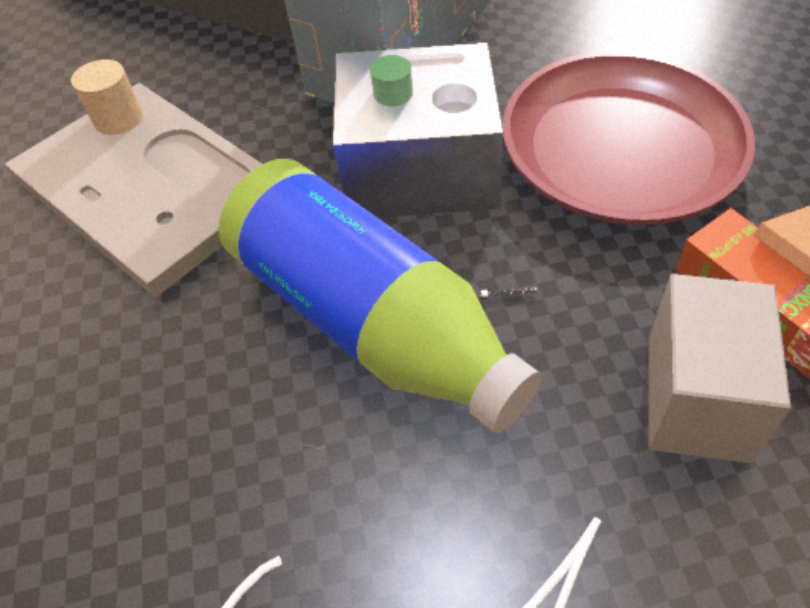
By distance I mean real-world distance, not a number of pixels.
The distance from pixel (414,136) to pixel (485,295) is 84 millimetres.
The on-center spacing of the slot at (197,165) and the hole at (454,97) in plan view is 143 millimetres.
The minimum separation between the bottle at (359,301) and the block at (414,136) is 8 millimetres.
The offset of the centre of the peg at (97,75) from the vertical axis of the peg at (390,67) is 170 millimetres.
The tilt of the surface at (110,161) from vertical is 90°.
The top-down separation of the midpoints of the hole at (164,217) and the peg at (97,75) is 91 millimetres.
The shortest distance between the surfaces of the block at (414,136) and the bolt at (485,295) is 55 millimetres.
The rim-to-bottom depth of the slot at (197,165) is 4 millimetres.
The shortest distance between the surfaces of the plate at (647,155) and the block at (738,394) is 60 millimetres.
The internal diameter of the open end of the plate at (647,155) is 129 millimetres.
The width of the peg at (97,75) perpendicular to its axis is 28 millimetres.
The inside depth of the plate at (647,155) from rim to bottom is 14 millimetres.
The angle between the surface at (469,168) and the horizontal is 90°.
